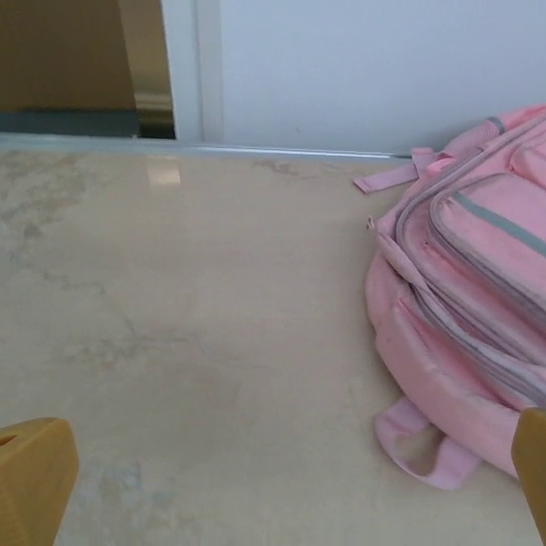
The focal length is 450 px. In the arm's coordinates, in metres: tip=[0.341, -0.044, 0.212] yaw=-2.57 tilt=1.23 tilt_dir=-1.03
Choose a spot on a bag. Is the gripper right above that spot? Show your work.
Bag: at (518, 273)
Going straight down, the gripper lands: below the image
Offset right in the image ≈ 0.179 m
Offset up in the image ≈ 0.184 m
Image right, in the arm's axes = (cos(yaw), sin(yaw)) = (cos(-2.57), sin(-2.57)) = (-0.841, -0.541)
Image up, in the arm's axes = (-sin(yaw), cos(yaw)) = (0.541, -0.841)
Move = offset right × image right + offset up × image up = 0.179 × (-0.841, -0.541) + 0.184 × (0.541, -0.841) = (-0.051, -0.252) m
Goal = tip + move = (0.341, -0.044) + (-0.051, -0.252) = (0.290, -0.296) m
Length of the move = √((-0.051)² + (-0.252)²) = 0.257 m
Lined up (within 0.02 m)? 0.257 ≥ 0.02, so no
